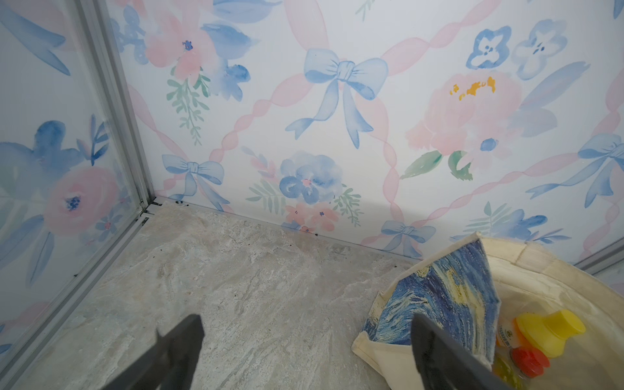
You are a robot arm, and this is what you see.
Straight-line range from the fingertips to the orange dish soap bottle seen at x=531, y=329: 41 centimetres.
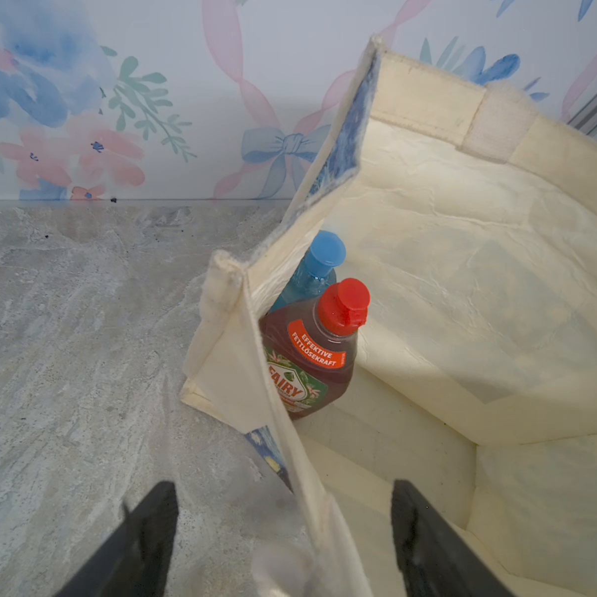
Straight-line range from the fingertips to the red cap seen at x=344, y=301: 12 centimetres.
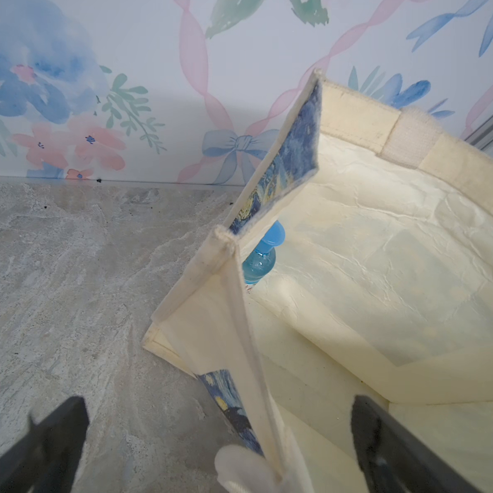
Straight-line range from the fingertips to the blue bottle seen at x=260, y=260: 20 centimetres.
